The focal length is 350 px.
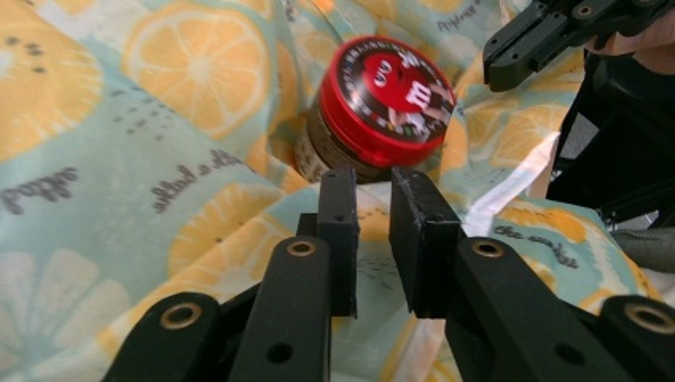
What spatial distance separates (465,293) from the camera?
65 millimetres

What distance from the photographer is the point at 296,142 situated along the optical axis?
0.633ft

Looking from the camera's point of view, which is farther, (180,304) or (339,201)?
(339,201)

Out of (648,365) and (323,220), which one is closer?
(648,365)

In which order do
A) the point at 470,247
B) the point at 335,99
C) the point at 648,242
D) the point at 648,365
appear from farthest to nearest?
the point at 648,242, the point at 335,99, the point at 470,247, the point at 648,365

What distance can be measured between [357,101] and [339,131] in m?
0.015

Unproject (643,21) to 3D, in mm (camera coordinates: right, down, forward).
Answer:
(149, -83, 168)

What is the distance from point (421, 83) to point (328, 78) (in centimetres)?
4.5

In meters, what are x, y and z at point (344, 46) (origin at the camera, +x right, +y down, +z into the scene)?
(0.003, -0.066, 0.158)

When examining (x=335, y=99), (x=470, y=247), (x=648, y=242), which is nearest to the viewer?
(x=470, y=247)

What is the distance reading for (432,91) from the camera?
0.163 metres

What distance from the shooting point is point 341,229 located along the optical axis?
79 mm

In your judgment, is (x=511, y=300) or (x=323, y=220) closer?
(x=511, y=300)

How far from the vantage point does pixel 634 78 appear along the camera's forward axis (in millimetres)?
344

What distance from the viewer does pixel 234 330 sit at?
2.51 inches

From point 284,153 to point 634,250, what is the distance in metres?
0.409

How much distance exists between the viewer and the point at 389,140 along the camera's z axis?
0.144 metres

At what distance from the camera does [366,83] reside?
150 mm

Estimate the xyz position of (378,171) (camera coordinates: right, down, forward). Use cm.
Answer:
(1.8, -0.9, 15.7)

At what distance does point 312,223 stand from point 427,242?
33mm

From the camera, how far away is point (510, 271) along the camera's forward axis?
63 mm

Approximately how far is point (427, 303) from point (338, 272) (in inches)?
0.84

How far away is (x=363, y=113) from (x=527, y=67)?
0.099 m
